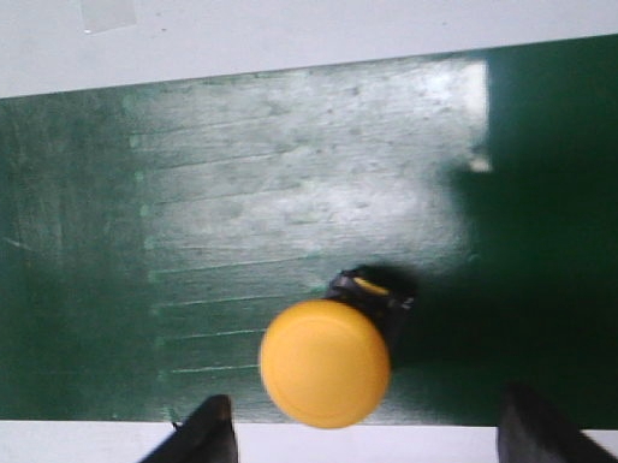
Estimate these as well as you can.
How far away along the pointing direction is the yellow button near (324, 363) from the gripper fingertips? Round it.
6 centimeters.
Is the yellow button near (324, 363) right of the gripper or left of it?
Left.
